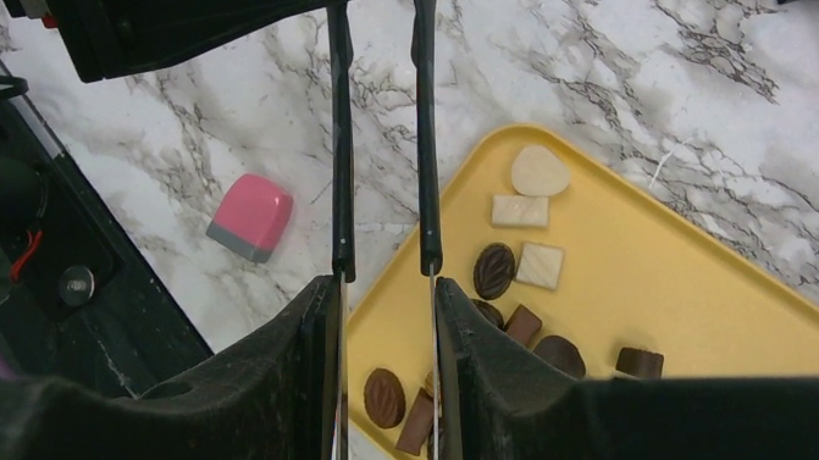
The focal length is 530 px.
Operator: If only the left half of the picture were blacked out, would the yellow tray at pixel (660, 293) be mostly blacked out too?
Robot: no
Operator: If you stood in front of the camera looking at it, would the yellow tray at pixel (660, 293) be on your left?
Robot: yes
